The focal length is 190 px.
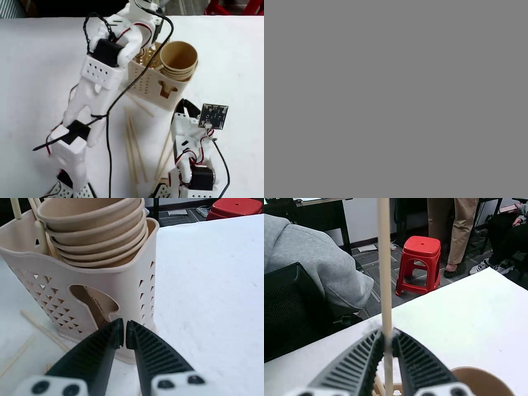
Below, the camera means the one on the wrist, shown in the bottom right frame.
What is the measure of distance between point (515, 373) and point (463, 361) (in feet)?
0.32

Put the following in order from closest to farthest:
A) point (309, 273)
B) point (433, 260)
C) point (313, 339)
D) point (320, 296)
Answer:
1. point (309, 273)
2. point (320, 296)
3. point (313, 339)
4. point (433, 260)

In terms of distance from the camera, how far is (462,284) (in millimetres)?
553

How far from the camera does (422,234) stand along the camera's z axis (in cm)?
238.3

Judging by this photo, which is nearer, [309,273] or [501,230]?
[309,273]

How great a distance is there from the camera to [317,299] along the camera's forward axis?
0.47m

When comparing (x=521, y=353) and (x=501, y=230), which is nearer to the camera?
(x=521, y=353)

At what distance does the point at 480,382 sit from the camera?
180 millimetres

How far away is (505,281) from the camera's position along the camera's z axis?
1.858 ft

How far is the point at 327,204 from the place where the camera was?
58.76 inches

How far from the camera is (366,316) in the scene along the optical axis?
1380 mm

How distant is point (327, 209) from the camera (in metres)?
1.52

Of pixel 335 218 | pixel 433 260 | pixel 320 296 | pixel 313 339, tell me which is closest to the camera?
pixel 320 296

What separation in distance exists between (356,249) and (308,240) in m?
1.76

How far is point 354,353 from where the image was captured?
10.2 cm

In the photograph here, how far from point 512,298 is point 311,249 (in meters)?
0.52

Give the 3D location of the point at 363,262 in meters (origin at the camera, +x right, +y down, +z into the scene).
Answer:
(-0.344, -0.362, 1.916)

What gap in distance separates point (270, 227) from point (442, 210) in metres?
1.54

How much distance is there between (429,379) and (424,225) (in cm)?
255.2

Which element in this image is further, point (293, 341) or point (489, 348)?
point (293, 341)

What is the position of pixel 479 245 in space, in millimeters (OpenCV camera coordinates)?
(959, -603, 2165)

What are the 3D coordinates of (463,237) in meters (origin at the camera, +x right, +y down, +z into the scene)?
(0.554, -0.497, 1.550)

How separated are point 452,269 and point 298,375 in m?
1.56
